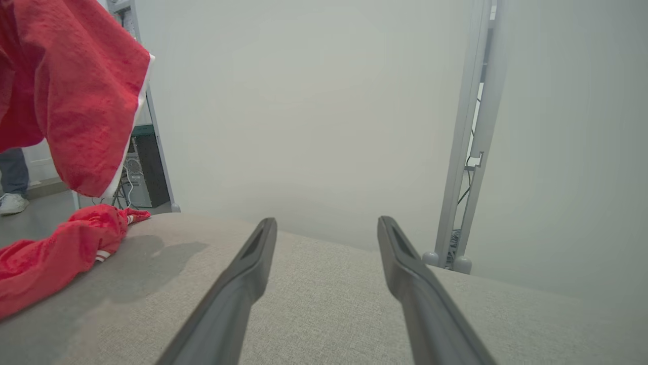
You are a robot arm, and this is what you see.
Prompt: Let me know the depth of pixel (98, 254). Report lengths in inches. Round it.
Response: around 14 inches

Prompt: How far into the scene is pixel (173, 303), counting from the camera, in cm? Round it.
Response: around 28 centimeters

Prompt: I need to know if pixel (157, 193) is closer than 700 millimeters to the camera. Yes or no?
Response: no

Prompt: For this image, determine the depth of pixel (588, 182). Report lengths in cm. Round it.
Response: around 47 centimeters

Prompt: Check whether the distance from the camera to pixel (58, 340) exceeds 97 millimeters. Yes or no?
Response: yes

